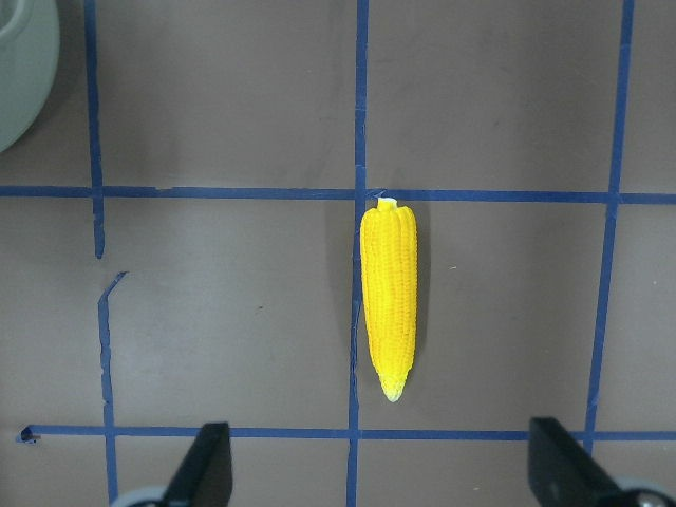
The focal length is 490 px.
### I want to know how far the spot at pixel (257, 472) is from the camera. Give it in cm. Return JSON.
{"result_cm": 49.7}

### which of the corn at (390, 301) and the spot at pixel (239, 423) does the camera see from farther away
Return JSON.
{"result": "spot at pixel (239, 423)"}

### Estimate depth: the spot at pixel (285, 69). Give it in cm. Return JSON.
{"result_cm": 43.8}

### Depth to the spot at pixel (498, 424), please. Give it in cm. Return JSON.
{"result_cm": 49.1}

### distance from camera to the spot at pixel (391, 336) in cm? Return JSON.
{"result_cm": 43.1}

### distance from camera to the spot at pixel (182, 256) in cm? Return JSON.
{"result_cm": 46.3}

### Work out how far the spot at pixel (239, 423) is from the corn at (390, 301). Give it in cm. Return JSON.
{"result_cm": 20.4}

